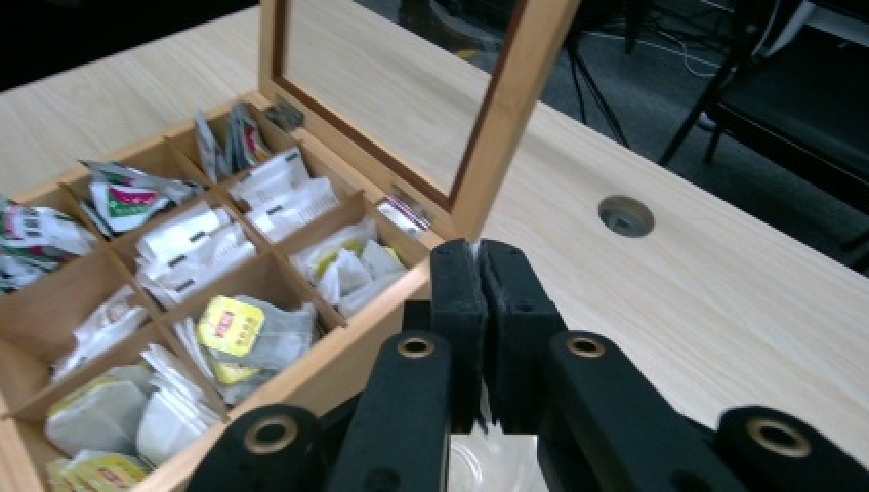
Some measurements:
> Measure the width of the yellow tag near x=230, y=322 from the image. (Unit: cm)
It's about 3.2 centimeters across.
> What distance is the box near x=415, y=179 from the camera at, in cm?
The box near x=415, y=179 sits about 28.2 centimeters away.
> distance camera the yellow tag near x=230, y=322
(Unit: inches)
About 9.7 inches.
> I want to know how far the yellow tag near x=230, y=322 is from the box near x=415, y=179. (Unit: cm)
About 13.6 centimeters.
